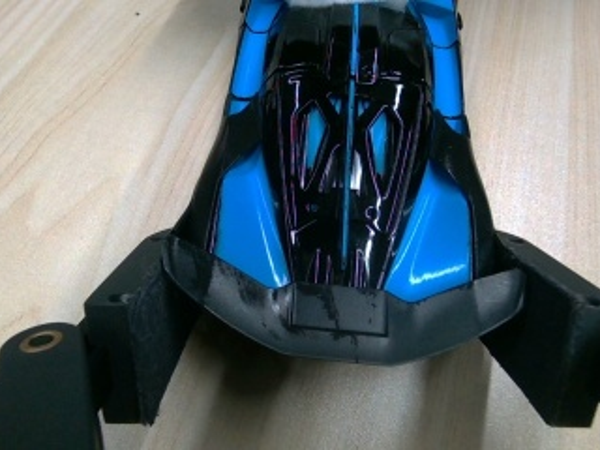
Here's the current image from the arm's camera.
Is the camera more than 14 cm away from the car at (x=347, y=177)? True or false?
False.
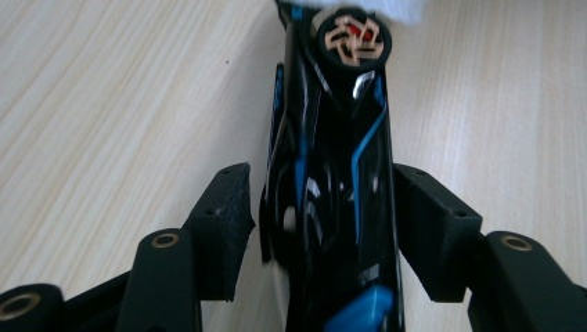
Is the camera more than 4.7 cm away from the black gadget at (x=332, y=159)? True or false?
True.
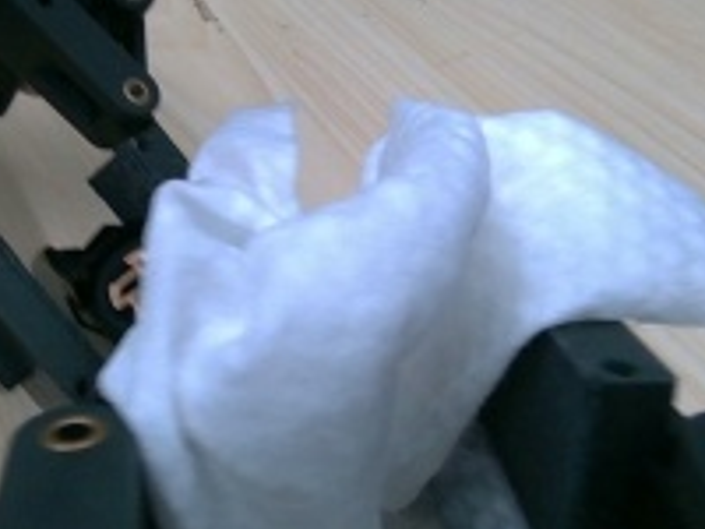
Is the camera more than 20 cm away from the bunched white wet wipe at (x=371, y=340)? True or false?
False.
